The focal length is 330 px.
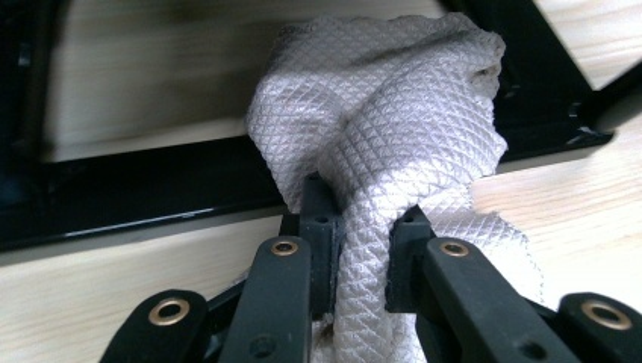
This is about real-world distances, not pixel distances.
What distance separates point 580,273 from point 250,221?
0.127 meters

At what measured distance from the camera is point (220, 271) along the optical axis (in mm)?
111

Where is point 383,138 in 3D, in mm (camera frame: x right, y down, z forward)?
(16, -11, 84)

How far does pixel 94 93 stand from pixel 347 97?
0.109 m

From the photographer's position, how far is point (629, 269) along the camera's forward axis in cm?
12.8

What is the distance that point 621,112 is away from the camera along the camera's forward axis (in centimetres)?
13.2

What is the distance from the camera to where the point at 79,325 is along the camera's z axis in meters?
0.100

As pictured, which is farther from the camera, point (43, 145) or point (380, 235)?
point (43, 145)

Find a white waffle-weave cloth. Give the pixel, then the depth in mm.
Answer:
[386, 136], 84 mm

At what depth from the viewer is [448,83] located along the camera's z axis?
0.301ft

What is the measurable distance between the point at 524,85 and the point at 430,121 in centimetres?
9.8

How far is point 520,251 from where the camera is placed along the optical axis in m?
0.084

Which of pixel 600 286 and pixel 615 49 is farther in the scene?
pixel 615 49

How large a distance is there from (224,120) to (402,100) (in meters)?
0.077

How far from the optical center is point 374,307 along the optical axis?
0.078 m

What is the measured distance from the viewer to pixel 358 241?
80mm

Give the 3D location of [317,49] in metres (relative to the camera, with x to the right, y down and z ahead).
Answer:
(-0.001, -0.040, 0.099)

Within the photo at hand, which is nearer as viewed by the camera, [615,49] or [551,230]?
[551,230]
